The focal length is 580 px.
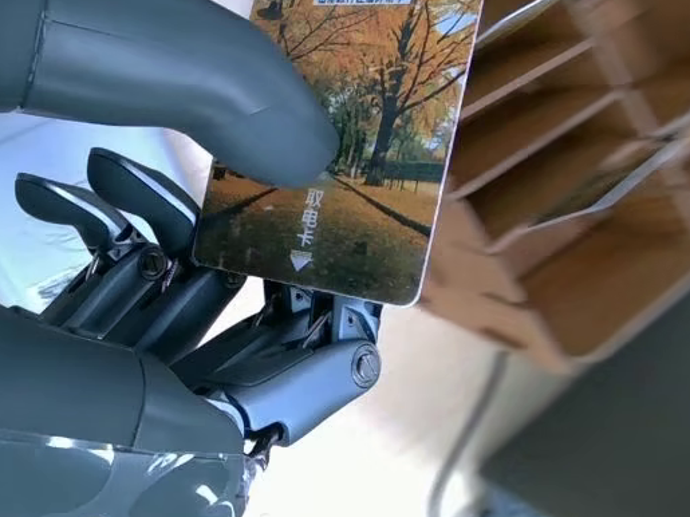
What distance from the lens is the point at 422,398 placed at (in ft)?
1.287

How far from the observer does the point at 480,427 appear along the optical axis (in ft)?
1.390

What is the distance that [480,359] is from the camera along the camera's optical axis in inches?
16.23

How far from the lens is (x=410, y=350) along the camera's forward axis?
14.99 inches

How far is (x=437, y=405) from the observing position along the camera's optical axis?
40.0 cm

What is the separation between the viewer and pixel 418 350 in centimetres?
38.3

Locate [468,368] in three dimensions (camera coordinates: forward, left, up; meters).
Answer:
(0.408, -0.085, -0.077)

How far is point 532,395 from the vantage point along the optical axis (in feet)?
1.455

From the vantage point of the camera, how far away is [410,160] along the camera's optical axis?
125 mm

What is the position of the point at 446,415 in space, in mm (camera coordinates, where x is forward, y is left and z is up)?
(406, -70, -109)

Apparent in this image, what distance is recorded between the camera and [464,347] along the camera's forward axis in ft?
1.323
